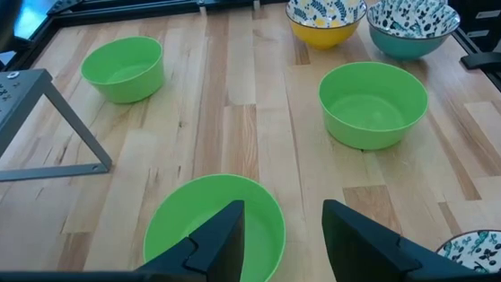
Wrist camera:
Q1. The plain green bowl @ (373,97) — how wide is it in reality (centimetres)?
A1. 11.6

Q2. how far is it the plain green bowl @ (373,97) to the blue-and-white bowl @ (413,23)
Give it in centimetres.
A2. 16.8

